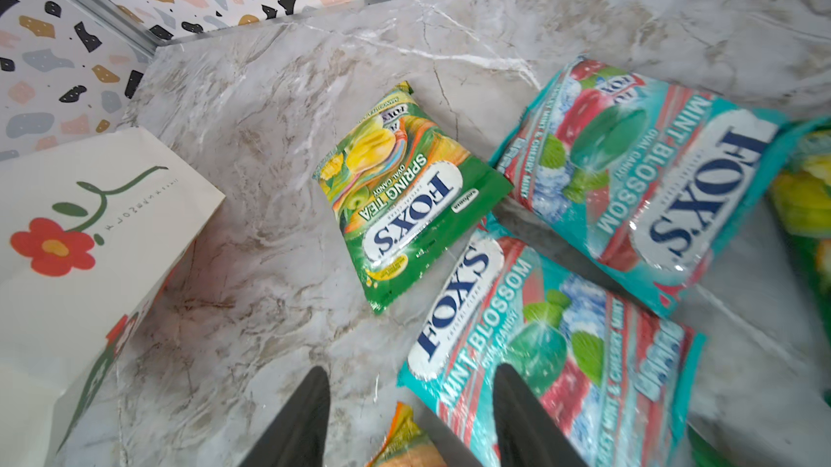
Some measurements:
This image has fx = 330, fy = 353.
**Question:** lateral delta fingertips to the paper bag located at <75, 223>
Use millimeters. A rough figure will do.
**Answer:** left by 221 mm

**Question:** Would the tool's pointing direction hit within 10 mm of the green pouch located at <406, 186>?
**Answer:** no

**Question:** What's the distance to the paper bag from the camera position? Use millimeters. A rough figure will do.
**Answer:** around 217 mm

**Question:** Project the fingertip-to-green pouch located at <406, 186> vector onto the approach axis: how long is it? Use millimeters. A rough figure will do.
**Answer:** around 188 mm

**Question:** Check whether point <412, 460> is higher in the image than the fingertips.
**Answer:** no

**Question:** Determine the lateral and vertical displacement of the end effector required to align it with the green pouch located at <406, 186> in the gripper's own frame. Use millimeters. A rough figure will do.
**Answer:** left by 1 mm, then down by 30 mm

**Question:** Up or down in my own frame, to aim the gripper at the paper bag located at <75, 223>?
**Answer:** down

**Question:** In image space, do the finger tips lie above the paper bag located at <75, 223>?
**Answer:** no

